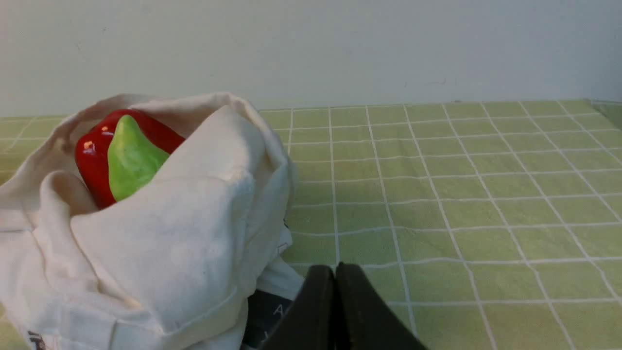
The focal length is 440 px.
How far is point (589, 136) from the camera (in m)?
0.499
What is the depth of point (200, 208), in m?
0.203
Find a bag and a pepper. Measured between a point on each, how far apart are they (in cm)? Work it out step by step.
Bag: pixel (170, 233), depth ~ 20.3 cm
Pepper: pixel (93, 160), depth ~ 30.9 cm
Difference across the image ~ 9.8 cm
Depth difference = 30.9 - 20.3 = 10.6 cm
Total distance = sqrt(difference across the image**2 + depth difference**2) = sqrt(9.8**2 + 10.6**2) = 14.4 cm
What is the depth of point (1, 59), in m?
0.549
